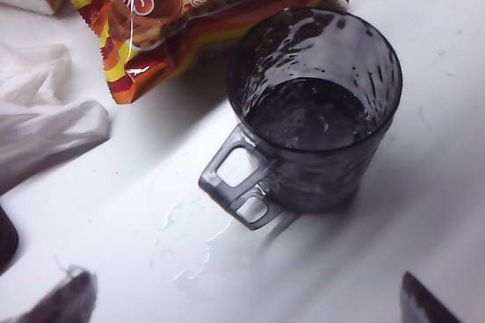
| tool tip to the cup at (315, 81) along axis | 15.6 cm. |
| the cup at (315, 81) left/right of gripper | Right. |
